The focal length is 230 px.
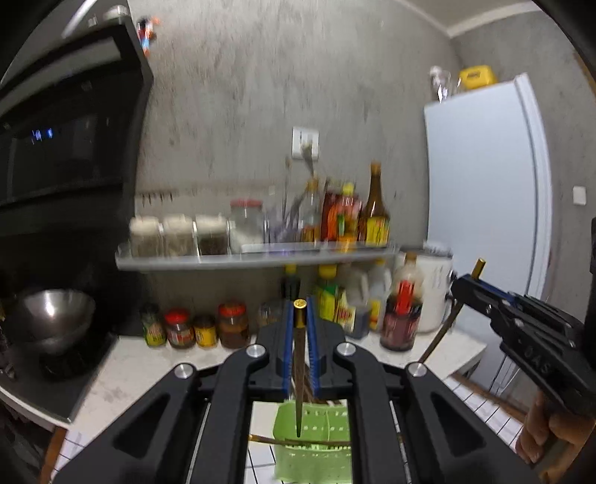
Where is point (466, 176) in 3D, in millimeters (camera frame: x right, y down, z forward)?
(626, -277, 649)

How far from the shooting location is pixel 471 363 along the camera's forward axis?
0.495m

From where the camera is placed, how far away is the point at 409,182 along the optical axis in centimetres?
82.4

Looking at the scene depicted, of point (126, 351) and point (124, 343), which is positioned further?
point (124, 343)

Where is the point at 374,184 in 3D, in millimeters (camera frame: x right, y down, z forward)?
(237, -207, 664)

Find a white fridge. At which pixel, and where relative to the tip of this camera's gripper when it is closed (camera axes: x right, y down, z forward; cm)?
(484, 186), offset (65.1, -25.9, 44.7)

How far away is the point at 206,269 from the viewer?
0.635 meters

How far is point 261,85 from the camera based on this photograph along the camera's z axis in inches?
23.24

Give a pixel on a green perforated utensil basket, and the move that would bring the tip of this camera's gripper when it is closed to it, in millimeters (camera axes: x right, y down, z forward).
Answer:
(317, 435), offset (27, 222, 113)

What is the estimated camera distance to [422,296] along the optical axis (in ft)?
2.004

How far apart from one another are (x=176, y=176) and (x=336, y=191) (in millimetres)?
474

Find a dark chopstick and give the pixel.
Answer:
[299, 368]

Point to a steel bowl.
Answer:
(51, 312)

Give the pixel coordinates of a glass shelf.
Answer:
(256,256)

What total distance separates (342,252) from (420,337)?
42.7 centimetres

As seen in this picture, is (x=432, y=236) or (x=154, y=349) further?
(x=432, y=236)

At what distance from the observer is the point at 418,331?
0.701 meters

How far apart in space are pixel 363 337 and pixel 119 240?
2.676 ft

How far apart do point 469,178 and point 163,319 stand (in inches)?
44.63

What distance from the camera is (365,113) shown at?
71.7 centimetres

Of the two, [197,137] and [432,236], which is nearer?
[197,137]

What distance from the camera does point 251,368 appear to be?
6.9 cm
